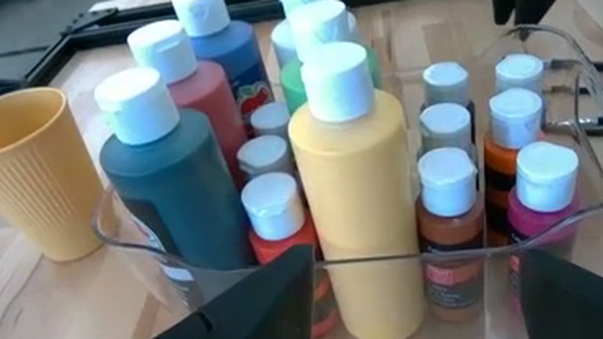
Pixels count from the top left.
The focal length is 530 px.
If you reflected this image in a mirror held along its bottom edge, would the reflection show the cup at pixel (30, 171) to the right or left of the tall yellow bottle at pixel (349, 139)?
A. right B. left
B.
Were this image turned on its side counterclockwise, would the cup at pixel (30, 171) be shown above or below the tall yellow bottle at pixel (349, 139)?
A. below B. above
A.
